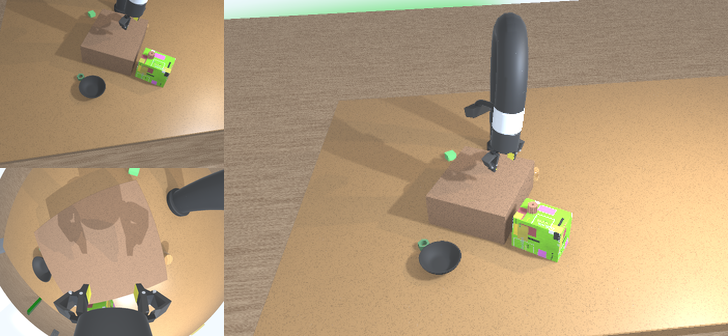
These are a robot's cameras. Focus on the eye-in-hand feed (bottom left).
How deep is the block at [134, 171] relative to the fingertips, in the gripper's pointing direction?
Still 138 millimeters.

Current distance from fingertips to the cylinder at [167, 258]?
About 181 millimeters straight-line.

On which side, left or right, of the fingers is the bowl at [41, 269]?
Left, that's it.

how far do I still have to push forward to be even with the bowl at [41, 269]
About 141 millimeters along the axis.

